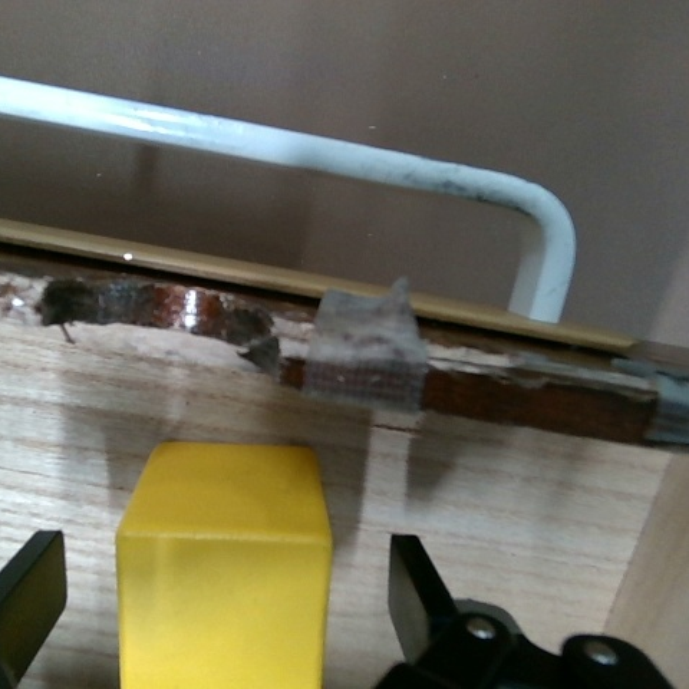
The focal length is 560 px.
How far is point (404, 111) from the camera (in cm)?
25.5
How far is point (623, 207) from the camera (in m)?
0.265
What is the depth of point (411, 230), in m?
0.271
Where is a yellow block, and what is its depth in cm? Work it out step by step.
Position in the image: (223, 538)
Endpoints: (118, 565), (330, 565)
Apparent span = 330 - 118 = 212 px
True span ~ 5.1 cm
Depth = focal length * true span / apparent span = 560 * 5.1 / 212 = 13.5 cm
